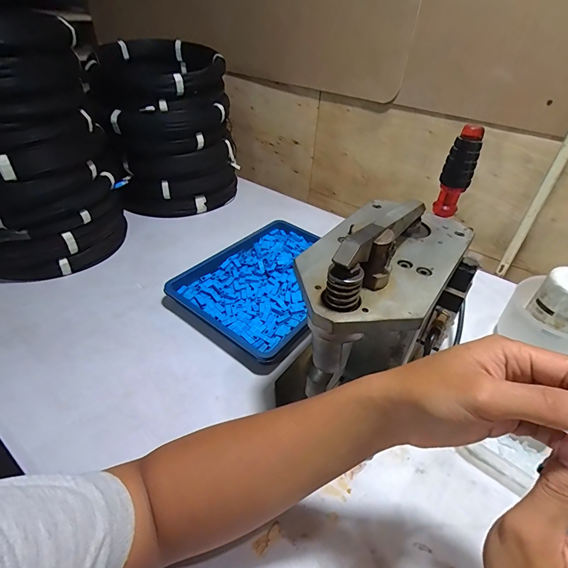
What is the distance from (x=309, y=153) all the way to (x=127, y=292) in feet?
2.02

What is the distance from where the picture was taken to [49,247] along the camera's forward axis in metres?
0.58

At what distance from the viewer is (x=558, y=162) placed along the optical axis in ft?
1.93

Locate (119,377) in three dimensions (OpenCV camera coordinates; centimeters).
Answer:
(-22.6, 12.9, 47.7)

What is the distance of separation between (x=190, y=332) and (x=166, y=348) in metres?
0.04

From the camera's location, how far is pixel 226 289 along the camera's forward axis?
62.2cm

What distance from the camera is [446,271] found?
0.35 m

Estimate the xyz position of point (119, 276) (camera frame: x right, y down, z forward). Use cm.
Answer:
(-30.6, -1.4, 64.7)

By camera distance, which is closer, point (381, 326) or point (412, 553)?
point (381, 326)

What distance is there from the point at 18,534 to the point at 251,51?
37.83 inches

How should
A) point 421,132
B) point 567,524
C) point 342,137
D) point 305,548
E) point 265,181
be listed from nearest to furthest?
1. point 567,524
2. point 305,548
3. point 421,132
4. point 342,137
5. point 265,181

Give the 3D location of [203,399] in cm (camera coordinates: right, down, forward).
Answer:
(-10.8, 15.5, 46.7)

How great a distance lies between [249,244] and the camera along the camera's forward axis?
2.290 ft

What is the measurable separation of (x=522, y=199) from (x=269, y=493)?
75.1 cm

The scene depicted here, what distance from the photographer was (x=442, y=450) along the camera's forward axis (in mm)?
432

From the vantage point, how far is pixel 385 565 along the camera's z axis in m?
0.34

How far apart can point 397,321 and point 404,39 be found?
66.8 cm

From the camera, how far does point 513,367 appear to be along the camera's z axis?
0.22 m

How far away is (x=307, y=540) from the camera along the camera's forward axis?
35.3 cm

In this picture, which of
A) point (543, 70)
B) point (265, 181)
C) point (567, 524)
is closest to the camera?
point (567, 524)

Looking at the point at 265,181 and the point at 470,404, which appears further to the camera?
the point at 265,181

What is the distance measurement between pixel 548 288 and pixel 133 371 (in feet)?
1.93

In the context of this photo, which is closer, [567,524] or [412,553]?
[567,524]
